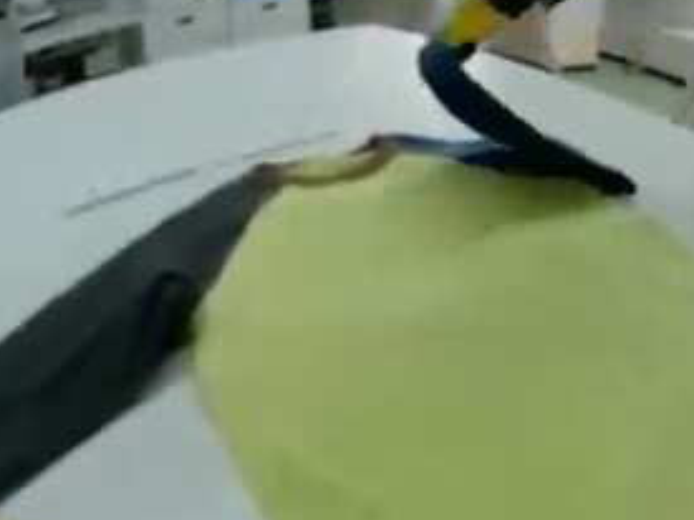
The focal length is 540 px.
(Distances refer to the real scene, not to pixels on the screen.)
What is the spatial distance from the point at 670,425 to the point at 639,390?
0.089ft

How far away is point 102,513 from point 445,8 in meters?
3.101

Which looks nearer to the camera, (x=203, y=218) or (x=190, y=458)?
(x=190, y=458)

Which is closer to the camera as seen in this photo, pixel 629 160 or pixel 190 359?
pixel 190 359

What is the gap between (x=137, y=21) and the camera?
80.13 inches

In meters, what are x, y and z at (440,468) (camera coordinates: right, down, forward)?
(0.040, 0.089, 0.215)

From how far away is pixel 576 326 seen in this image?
0.946ft

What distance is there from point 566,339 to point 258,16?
241.7 cm

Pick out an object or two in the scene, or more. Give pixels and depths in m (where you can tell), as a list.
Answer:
- yellow-green shirt (505, 390): 0.250 m
- strip (165, 183): 0.476 m
- blue sleeve (505, 140)

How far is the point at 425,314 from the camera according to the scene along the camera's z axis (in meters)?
0.300

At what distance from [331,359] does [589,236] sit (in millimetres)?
223

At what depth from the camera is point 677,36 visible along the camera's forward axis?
1.765 m

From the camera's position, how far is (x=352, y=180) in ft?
1.464

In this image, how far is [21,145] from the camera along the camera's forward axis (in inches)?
25.00

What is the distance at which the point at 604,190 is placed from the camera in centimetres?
43.2

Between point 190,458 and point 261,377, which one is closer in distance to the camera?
point 190,458

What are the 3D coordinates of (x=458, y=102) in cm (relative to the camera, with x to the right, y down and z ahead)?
(8.2, -12.0, 38.7)

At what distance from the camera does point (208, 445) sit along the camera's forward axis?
0.753 feet
